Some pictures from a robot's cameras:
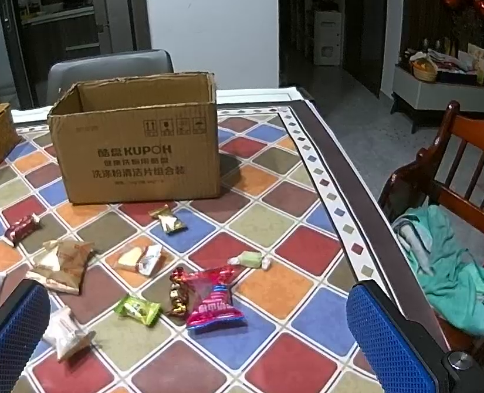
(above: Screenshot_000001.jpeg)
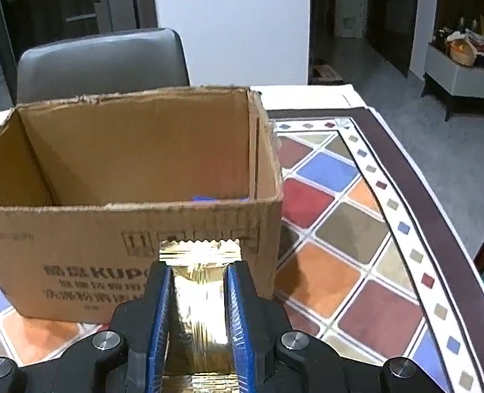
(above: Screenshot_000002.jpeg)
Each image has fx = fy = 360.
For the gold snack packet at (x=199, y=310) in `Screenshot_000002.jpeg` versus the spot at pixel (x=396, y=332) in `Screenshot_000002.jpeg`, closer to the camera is the gold snack packet at (x=199, y=310) in `Screenshot_000002.jpeg`.
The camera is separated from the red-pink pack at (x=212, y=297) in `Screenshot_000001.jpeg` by 35 centimeters.
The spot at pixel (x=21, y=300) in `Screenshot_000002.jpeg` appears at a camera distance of 27 centimeters.
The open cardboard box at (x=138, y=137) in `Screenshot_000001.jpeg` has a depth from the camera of 46 centimeters.
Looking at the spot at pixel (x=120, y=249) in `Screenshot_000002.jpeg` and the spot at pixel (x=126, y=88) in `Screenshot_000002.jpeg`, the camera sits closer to the spot at pixel (x=120, y=249) in `Screenshot_000002.jpeg`.
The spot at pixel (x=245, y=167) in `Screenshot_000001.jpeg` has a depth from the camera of 61 centimeters.
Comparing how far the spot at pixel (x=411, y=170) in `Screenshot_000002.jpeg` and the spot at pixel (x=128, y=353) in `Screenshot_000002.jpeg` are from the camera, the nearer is the spot at pixel (x=128, y=353) in `Screenshot_000002.jpeg`.
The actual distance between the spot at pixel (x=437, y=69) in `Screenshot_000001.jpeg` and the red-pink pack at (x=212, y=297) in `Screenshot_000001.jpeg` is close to 238 centimeters.
